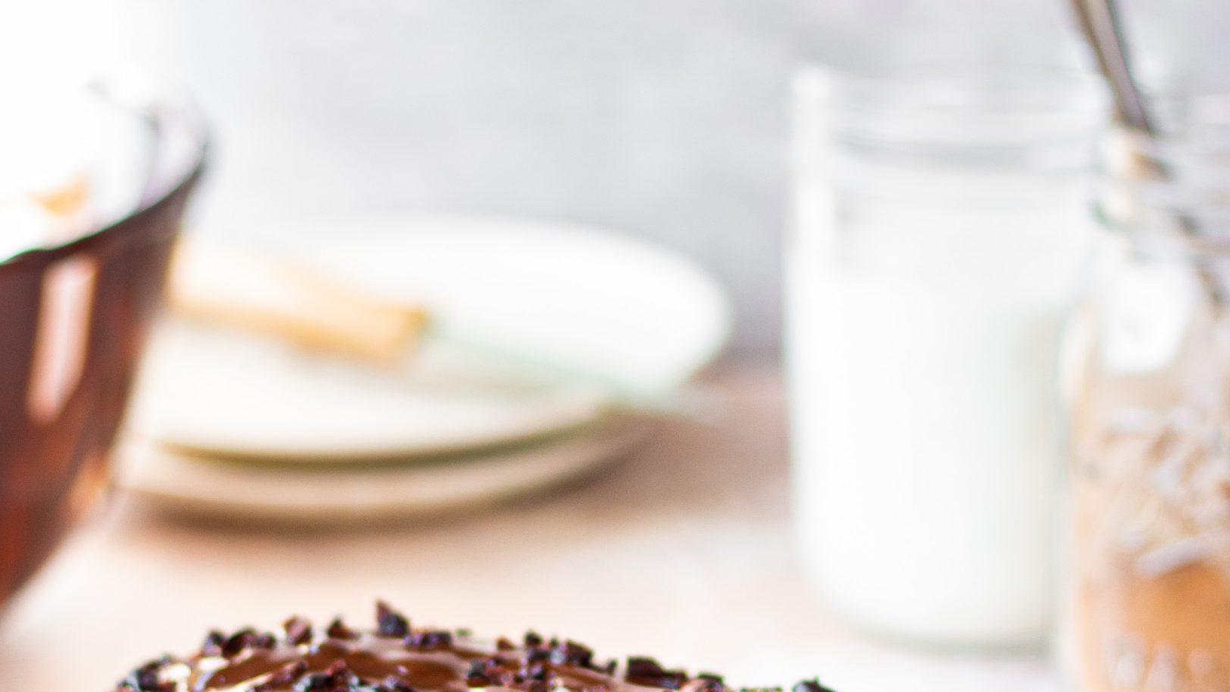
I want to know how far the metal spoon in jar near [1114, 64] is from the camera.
65.9 centimetres

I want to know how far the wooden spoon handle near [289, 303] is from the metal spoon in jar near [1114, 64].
25.9 centimetres

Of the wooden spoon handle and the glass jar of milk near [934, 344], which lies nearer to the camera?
the glass jar of milk

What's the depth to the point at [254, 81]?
91.9 centimetres

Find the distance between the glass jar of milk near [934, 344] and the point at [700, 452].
16.8 centimetres

